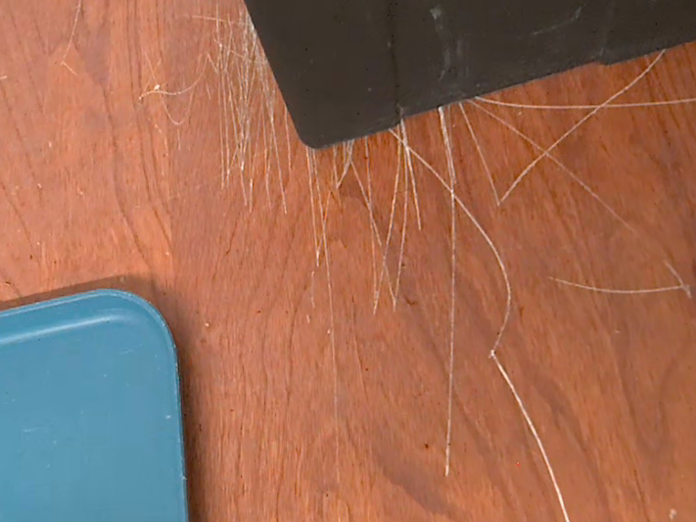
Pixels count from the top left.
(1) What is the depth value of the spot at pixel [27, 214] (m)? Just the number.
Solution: 0.308
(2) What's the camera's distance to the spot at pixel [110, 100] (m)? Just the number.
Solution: 0.328
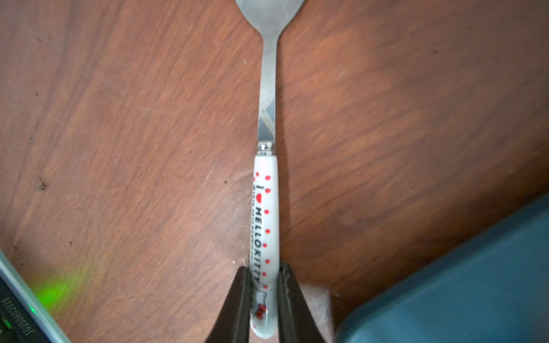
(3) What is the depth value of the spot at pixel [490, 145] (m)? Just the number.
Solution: 0.067
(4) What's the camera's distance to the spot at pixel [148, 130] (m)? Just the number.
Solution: 0.100
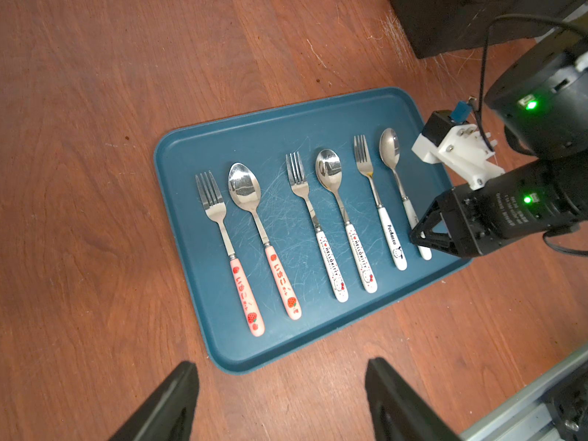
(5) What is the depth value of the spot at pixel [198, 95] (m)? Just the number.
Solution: 0.322
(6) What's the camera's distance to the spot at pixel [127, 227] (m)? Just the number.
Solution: 0.265
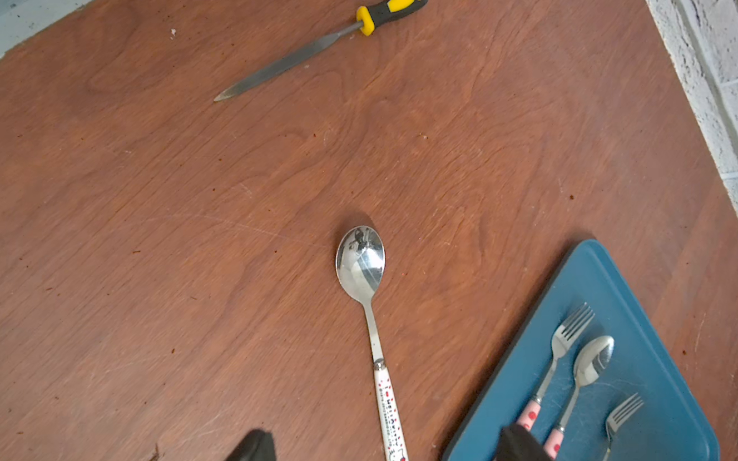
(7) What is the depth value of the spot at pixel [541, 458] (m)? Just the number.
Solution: 0.078
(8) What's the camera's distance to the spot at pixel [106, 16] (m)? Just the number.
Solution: 0.215
